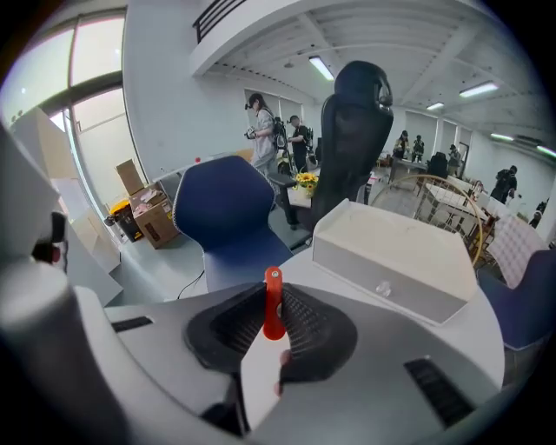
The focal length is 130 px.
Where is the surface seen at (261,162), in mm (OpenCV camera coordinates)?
(-194, -768, 1619)

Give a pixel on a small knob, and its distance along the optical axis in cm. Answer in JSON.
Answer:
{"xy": [382, 288], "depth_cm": 13.6}

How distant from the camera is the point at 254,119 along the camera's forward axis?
8.981 feet

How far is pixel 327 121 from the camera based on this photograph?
13.33 inches

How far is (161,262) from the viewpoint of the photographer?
1161 millimetres

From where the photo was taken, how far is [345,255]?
167mm

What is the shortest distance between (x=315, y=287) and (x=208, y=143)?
9.234 feet

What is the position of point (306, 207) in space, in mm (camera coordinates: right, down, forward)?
(184, -86, 808)

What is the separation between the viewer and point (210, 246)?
0.607m

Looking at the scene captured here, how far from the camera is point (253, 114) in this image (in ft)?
8.684

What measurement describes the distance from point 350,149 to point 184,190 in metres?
0.684

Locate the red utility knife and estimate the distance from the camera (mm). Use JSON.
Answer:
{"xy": [272, 306], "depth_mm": 102}

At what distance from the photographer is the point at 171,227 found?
55.81 inches

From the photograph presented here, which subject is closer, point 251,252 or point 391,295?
point 391,295

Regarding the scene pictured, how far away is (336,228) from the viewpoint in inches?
7.75

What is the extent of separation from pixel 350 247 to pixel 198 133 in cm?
280.2

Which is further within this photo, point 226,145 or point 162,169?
point 226,145

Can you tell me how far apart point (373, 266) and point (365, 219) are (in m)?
0.096
